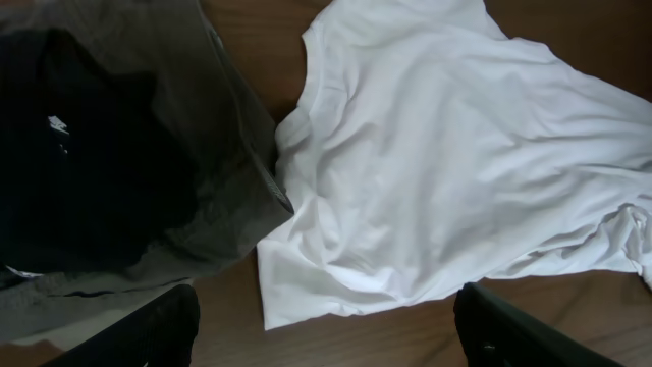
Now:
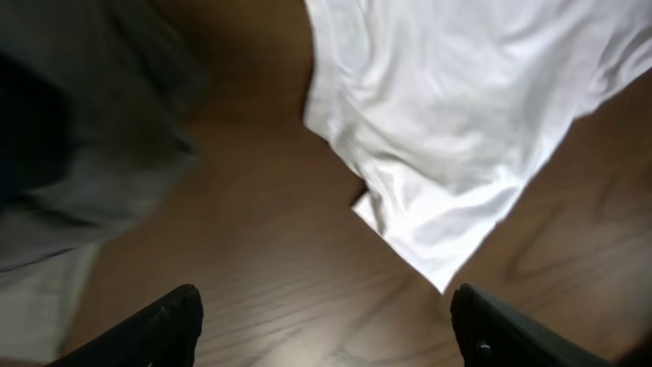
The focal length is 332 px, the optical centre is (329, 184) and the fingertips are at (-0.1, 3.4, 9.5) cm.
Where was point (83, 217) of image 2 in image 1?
[198, 254]
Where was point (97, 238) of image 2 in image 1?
[207, 271]
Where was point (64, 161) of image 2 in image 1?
[193, 209]
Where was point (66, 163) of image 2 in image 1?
[195, 210]
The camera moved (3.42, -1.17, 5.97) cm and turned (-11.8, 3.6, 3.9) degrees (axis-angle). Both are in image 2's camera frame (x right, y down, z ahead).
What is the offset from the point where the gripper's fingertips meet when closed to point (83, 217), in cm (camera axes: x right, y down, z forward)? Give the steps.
Same point in image 1: (198, 254)
Lens distortion: small
Without the rotation = (198, 254) rotated by (11.8, -3.6, -3.9) degrees = (180, 195)
Disparity in x = 180 − 83 = 97 px
Pixels from centre = 180 − 329 = -149 px
Depth = (focal length × move right − pixels from centre × move ahead) ÷ disparity = (332 × 3.42 − (-149) × 5.97) ÷ 97 = (1135.44 − (-889.53)) ÷ 97 = 2024.97 ÷ 97 = 20.9 cm
Right of the camera ≈ -15.7 cm
Down from the camera ≈ 2.1 cm
Offset = (right, down, depth) − fingertips = (-15.7, 2.1, 20.9) − (-0.1, 3.4, 9.5) = (-15.6, -1.3, 11.4) cm
Would the fingertips close on that exact spot? no
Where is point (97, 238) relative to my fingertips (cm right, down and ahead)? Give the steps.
Same point in image 1: (207, 271)
Lens distortion: small
Without the rotation = (207, 271) rotated by (11.8, -3.6, -3.9) degrees = (191, 211)
Disparity in x = 191 − 97 = 94 px
Pixels from centre = 191 − 329 = -138 px
Depth = (focal length × move right − pixels from centre × move ahead) ÷ disparity = (332 × 3.42 − (-138) × 5.97) ÷ 94 = (1135.44 − (-823.86)) ÷ 94 = 1959.3 ÷ 94 = 20.8 cm
Right of the camera ≈ -14.7 cm
Down from the camera ≈ 3.4 cm
Offset = (right, down, depth) − fingertips = (-14.7, 3.4, 20.8) − (-0.1, 3.4, 9.5) = (-14.6, 0.0, 11.3) cm
Would the fingertips close on that exact spot? no
